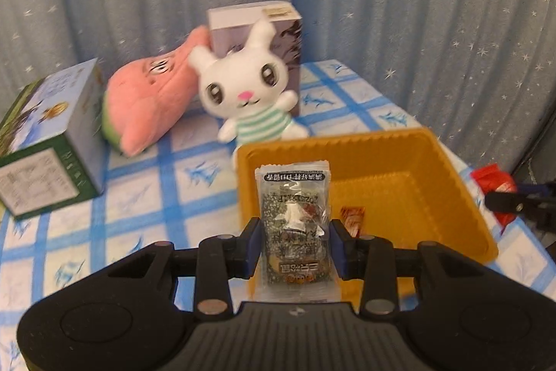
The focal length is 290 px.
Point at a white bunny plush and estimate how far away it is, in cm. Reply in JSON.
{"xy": [243, 86], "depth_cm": 35.2}
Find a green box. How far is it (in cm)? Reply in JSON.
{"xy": [51, 145], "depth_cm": 27.5}
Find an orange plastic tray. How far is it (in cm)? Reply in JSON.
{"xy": [398, 174], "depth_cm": 41.0}
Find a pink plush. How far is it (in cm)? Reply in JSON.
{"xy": [149, 93], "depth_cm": 38.7}
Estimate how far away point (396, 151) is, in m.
0.39
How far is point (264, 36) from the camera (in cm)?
36.4
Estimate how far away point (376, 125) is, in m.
0.50
